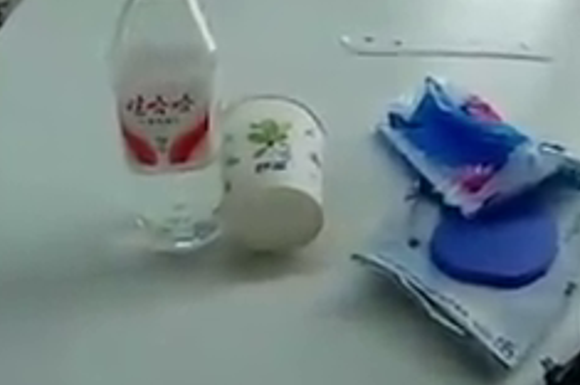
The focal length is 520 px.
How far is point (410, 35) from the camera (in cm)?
61.3
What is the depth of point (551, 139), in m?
0.452
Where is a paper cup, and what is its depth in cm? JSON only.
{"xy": [272, 136], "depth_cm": 29.1}
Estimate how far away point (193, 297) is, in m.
0.274
